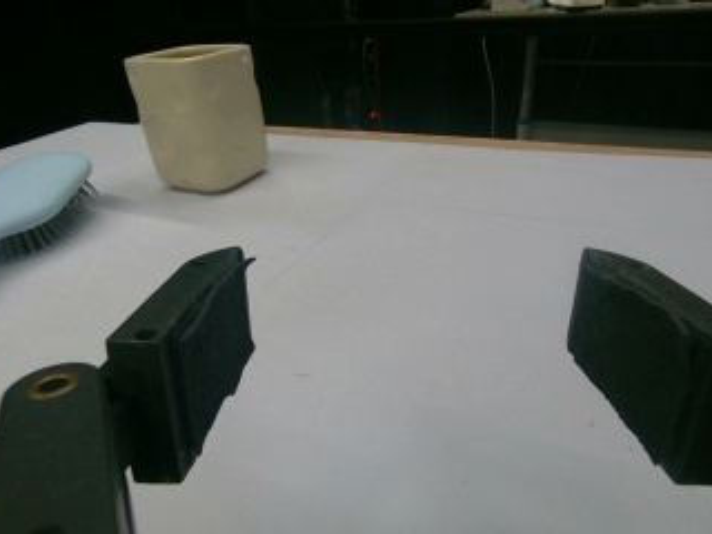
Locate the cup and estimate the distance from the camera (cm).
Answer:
(199, 114), 37.1 cm

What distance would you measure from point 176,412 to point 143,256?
0.275 m

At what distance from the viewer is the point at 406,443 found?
17.5cm

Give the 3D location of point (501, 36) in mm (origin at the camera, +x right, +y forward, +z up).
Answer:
(434, 1417, 684)

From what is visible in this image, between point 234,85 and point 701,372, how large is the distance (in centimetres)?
38.7

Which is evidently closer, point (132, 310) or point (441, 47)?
point (132, 310)

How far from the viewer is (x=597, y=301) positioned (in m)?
0.091

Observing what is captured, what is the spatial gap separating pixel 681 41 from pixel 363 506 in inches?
64.75

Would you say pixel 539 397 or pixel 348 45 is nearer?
pixel 539 397

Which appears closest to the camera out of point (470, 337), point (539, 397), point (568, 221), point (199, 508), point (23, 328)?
point (199, 508)

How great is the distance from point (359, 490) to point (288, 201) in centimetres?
26.3

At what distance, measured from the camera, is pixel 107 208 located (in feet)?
1.322

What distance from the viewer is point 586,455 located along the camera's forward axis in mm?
164

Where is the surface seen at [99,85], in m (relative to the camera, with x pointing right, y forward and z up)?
(-0.657, 1.252, 0.465)

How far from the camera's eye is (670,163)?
392 mm

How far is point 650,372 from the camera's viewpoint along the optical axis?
0.077m

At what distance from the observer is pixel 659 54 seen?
53.71 inches

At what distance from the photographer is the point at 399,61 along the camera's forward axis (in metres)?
1.798
